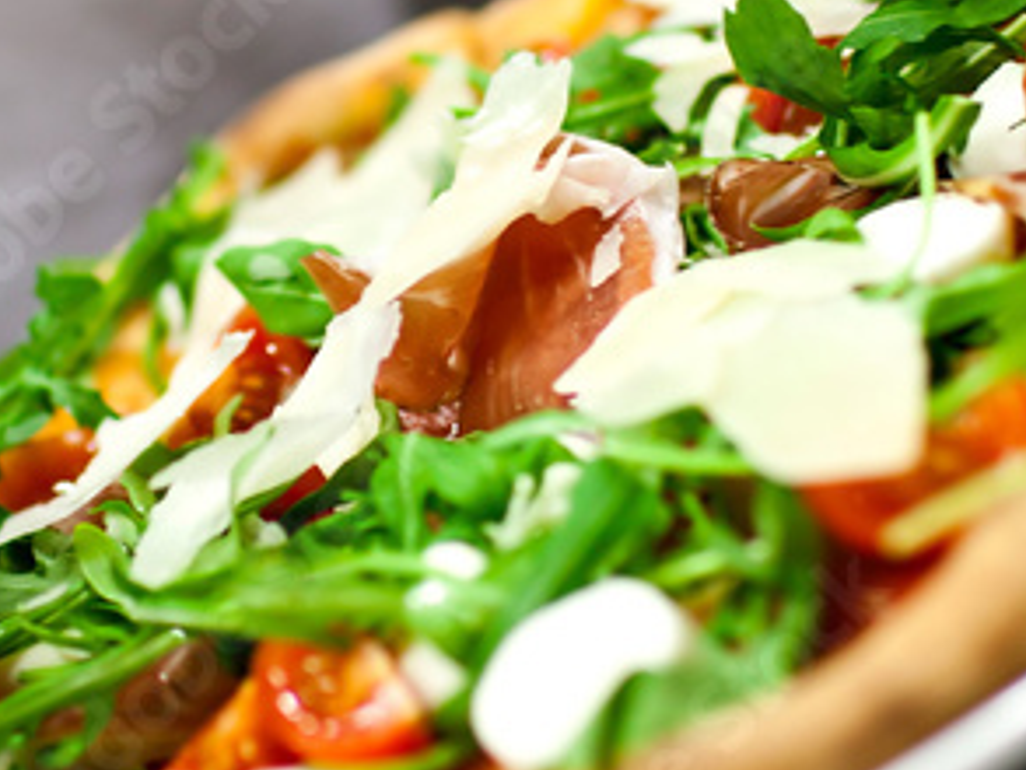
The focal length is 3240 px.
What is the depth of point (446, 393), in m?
0.47
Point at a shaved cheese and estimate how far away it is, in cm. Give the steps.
Position in the image: (372, 320)
Endpoints: (134, 572), (604, 145)
Span in the image = √((604 − 134)² + (572 − 145)²) = 635 px
Real span ≈ 8.9 cm
Depth = focal length × real span ÷ span in the image = 3240 × 8.9 ÷ 635 = 45.4 cm
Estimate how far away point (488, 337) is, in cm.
47.3
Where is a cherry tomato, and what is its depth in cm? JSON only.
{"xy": [933, 467], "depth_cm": 38.7}
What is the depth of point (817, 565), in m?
0.38
